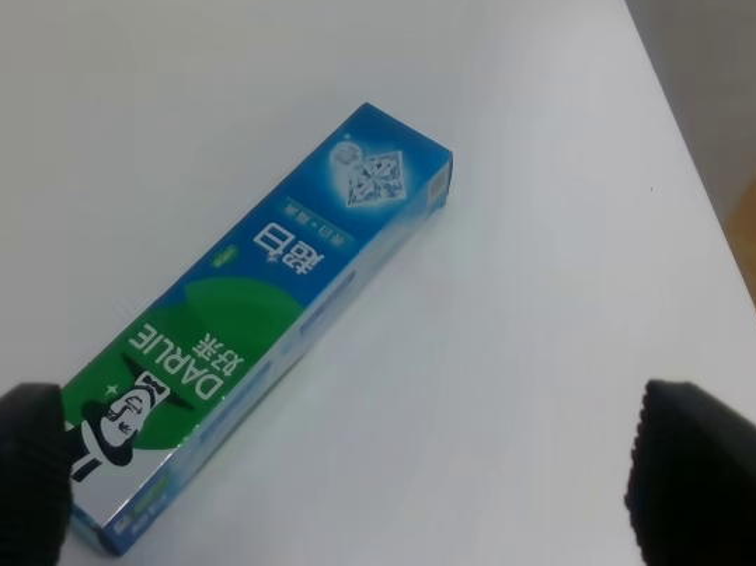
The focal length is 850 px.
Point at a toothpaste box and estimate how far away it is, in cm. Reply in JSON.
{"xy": [157, 401], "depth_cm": 34.8}
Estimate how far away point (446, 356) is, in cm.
41.6
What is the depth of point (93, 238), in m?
0.447
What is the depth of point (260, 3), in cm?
56.2
